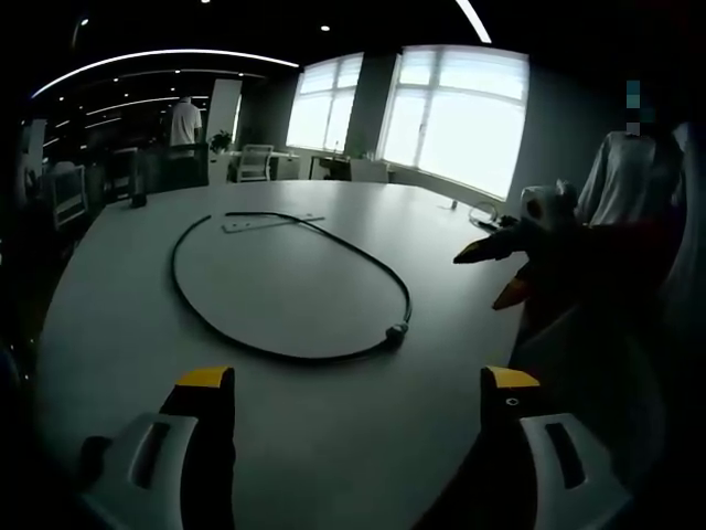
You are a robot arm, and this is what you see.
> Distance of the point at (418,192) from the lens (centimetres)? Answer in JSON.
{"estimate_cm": 169.1}
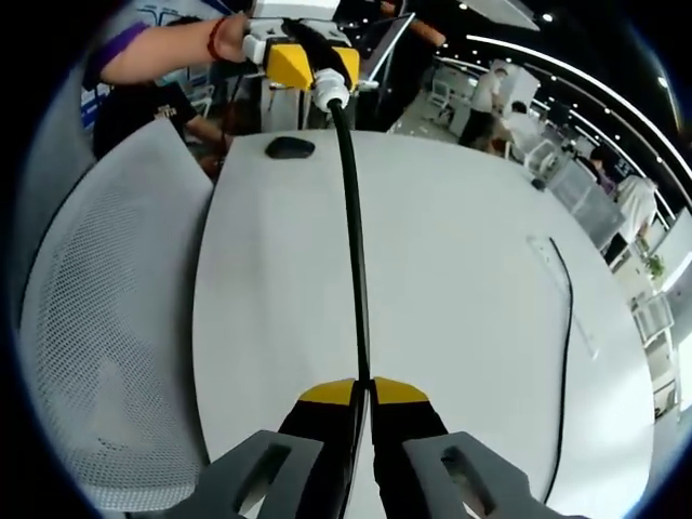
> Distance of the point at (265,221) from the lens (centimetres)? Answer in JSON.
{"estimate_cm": 28.5}
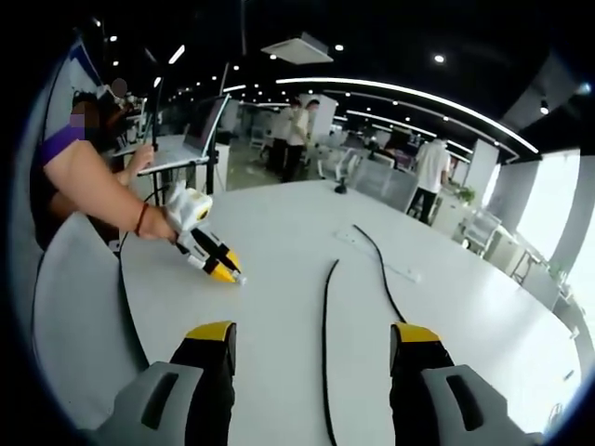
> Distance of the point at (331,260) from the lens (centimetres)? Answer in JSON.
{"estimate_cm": 49.5}
